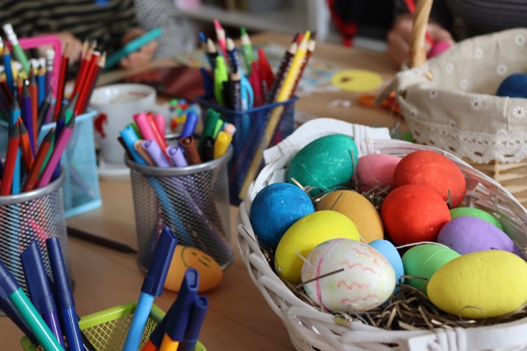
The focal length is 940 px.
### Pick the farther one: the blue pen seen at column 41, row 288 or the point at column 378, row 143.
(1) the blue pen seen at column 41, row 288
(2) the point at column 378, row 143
2

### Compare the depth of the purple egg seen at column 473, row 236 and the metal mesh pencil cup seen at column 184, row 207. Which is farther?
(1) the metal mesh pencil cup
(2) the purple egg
1

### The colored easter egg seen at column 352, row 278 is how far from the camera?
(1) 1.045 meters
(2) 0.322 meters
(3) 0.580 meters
3

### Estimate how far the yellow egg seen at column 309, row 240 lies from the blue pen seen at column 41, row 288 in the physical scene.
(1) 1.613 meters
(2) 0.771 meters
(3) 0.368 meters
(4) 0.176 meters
4

